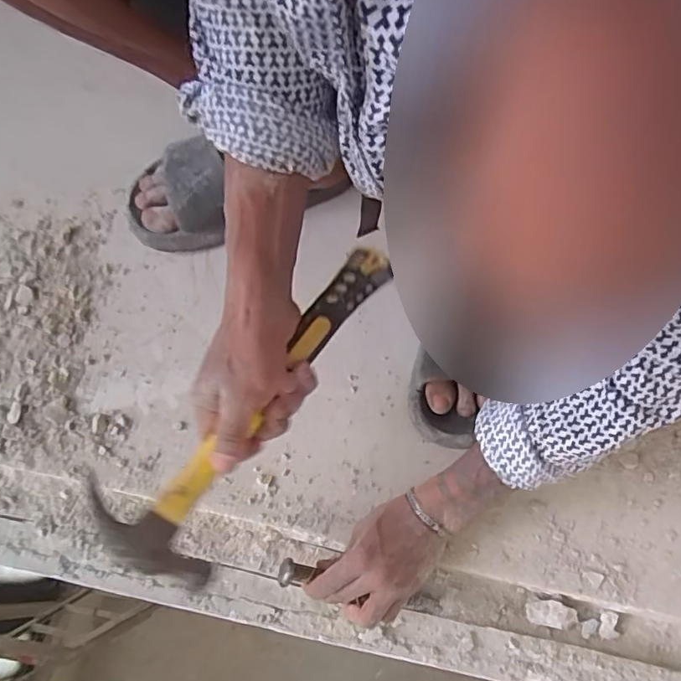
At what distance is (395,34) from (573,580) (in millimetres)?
479

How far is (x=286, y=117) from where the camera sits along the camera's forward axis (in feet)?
1.325

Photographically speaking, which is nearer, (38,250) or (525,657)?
(525,657)

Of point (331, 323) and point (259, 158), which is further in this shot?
point (331, 323)

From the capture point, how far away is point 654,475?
0.518m

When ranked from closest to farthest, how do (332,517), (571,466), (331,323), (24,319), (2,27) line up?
(571,466)
(331,323)
(332,517)
(24,319)
(2,27)

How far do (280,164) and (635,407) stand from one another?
29.4 cm

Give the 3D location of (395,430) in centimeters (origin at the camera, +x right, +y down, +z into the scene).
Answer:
(6.3, 10.2, 57.0)

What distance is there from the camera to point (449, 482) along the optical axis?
17.96 inches

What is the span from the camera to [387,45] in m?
0.258

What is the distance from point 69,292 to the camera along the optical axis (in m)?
0.677

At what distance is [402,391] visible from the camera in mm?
590

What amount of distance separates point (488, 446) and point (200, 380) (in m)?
0.234

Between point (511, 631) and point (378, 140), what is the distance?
1.575ft

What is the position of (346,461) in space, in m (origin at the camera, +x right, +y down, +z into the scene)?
(0.009, 0.133, 0.559)

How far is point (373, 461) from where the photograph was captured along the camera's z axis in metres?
0.557

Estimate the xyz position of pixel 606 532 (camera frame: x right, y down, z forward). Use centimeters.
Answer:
(27.6, 19.8, 50.1)

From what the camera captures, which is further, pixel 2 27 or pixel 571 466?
pixel 2 27

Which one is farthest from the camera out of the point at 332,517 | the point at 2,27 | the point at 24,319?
the point at 2,27

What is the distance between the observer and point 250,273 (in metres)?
0.410

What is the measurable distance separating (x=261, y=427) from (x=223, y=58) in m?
0.253

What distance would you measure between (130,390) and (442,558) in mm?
389

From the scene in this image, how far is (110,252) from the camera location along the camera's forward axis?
0.701 metres
